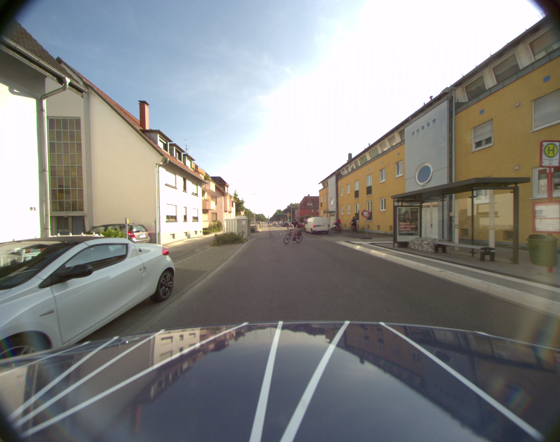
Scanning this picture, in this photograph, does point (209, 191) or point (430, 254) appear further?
point (209, 191)

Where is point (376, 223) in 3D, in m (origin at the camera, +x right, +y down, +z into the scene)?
(9.70, 0.04, 19.98)

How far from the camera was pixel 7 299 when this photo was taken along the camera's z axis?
1909 millimetres

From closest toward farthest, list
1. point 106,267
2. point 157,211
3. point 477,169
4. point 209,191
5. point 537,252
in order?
point 106,267 < point 537,252 < point 477,169 < point 157,211 < point 209,191

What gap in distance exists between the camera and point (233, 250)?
1209 centimetres

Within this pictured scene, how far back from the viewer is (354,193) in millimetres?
24978

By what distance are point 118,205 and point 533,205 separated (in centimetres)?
2192

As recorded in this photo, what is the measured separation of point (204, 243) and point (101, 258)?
1300 centimetres

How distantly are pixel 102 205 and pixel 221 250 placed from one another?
8839mm

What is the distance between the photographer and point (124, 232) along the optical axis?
1127 cm

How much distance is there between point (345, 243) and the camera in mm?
12610

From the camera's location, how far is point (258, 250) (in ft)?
37.7

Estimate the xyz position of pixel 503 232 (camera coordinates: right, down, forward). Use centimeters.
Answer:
(1043, 45, 922)

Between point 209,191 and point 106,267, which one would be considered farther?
point 209,191

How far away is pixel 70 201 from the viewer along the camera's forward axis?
45.9 ft

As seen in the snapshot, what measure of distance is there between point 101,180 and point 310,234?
62.4 ft

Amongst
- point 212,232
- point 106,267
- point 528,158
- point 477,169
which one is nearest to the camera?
point 106,267

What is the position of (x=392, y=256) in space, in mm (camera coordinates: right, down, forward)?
(4534, 1371, 8023)

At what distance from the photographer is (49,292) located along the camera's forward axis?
2.01m

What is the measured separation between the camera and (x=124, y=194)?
43.2ft

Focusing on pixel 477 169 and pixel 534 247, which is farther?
pixel 477 169

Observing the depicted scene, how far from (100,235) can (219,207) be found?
2281 cm

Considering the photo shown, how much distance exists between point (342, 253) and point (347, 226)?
18.3 metres
